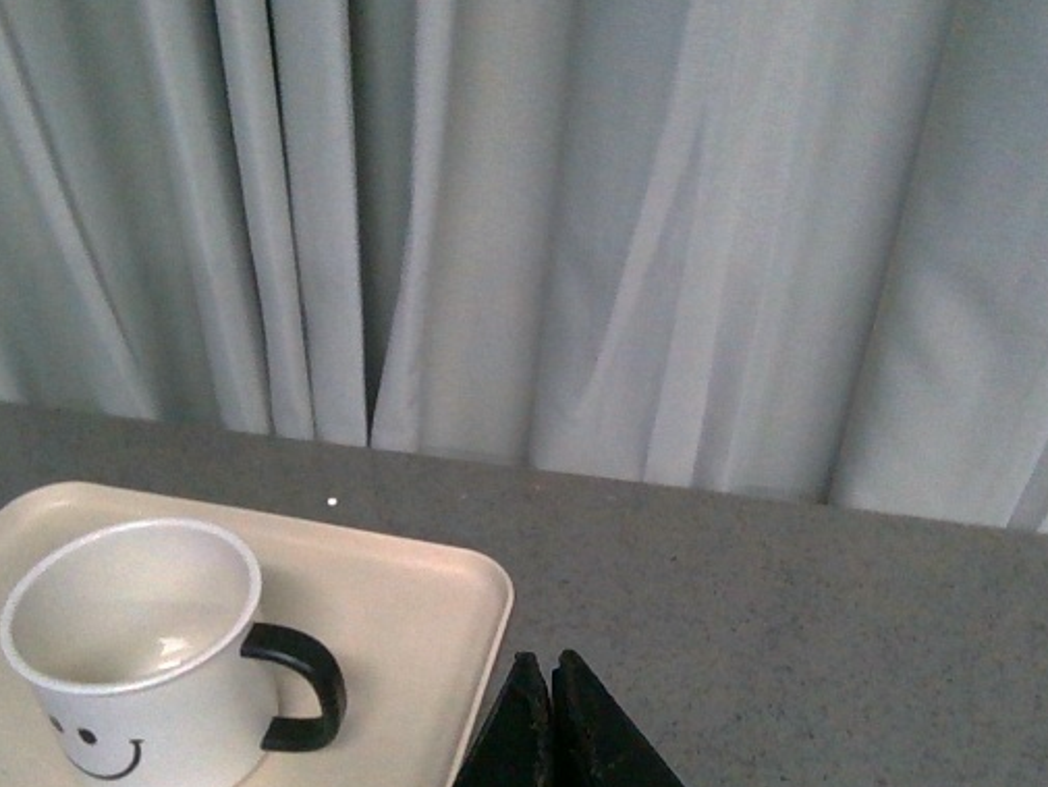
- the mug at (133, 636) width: 8.3 centimetres.
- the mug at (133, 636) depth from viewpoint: 35.9 centimetres.
